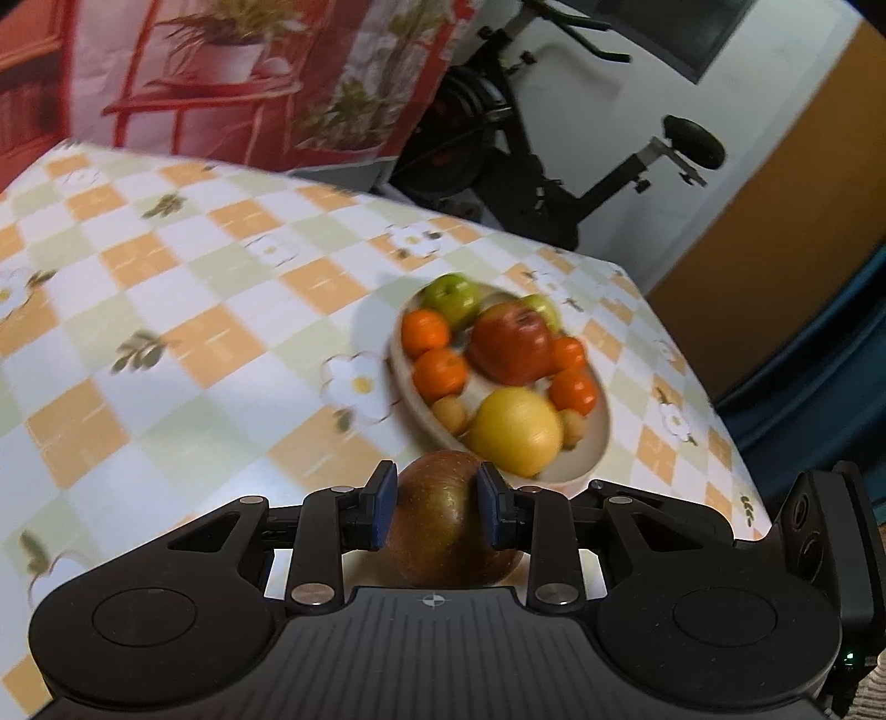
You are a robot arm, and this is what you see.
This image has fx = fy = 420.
A gripper closing on the green apple near x=453, y=296 needs an opening of about 0.043 m.
The green apple near x=453, y=296 and the exercise bike differ in depth, and the closer of them is the green apple.
